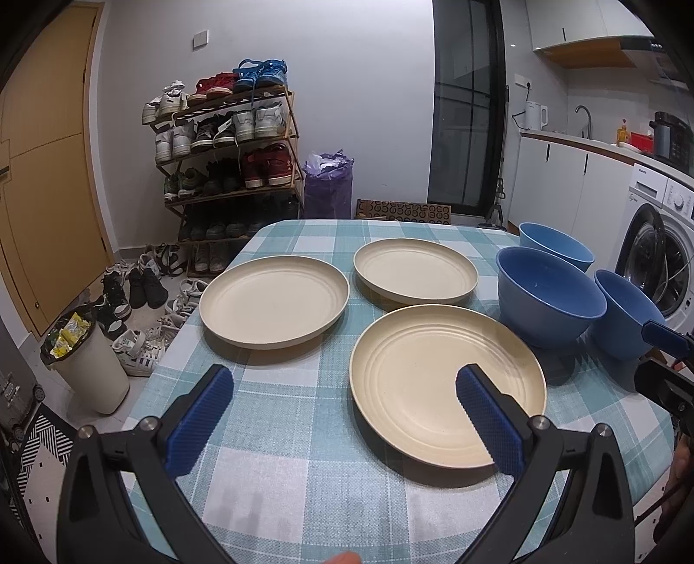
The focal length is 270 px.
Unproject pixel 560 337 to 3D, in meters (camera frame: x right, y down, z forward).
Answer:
(0.235, 0.054, 0.216)

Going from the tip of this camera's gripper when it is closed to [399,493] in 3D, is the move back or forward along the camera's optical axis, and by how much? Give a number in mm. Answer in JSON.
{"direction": "forward", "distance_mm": 20}

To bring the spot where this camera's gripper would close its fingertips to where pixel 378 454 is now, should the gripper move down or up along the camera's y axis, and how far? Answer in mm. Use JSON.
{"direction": "down", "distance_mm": 97}

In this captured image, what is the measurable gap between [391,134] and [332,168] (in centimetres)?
44.7

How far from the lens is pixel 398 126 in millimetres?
1082

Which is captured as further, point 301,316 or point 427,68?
point 427,68

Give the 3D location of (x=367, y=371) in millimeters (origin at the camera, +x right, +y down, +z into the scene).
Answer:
(21, 79, 243)

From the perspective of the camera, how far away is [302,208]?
45.66 inches

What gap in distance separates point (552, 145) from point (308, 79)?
156.2cm

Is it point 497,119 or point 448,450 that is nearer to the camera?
point 448,450

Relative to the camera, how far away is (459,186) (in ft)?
6.072

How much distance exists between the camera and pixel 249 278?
1.262 feet

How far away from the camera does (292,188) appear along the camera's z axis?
3.379ft

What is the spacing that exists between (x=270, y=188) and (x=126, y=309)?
0.894 m

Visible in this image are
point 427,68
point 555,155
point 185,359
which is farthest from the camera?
point 555,155

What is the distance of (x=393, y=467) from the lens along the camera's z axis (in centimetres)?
17.1

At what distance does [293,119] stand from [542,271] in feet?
3.626

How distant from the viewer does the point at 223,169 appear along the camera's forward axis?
3.390 ft

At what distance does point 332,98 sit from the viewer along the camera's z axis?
1.012 m

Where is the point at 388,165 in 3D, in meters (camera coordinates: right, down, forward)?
(0.212, -0.602, 1.193)

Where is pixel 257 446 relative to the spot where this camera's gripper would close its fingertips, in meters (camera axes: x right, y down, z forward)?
(-0.072, 0.096, 0.052)

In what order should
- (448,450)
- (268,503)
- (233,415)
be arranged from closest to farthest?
(268,503) → (448,450) → (233,415)

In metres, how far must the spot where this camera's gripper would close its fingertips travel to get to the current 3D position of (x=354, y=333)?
0.176

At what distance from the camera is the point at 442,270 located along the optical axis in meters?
0.421

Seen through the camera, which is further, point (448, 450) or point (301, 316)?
point (301, 316)

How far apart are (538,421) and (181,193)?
51.17 inches

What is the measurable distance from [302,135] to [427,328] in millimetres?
1158
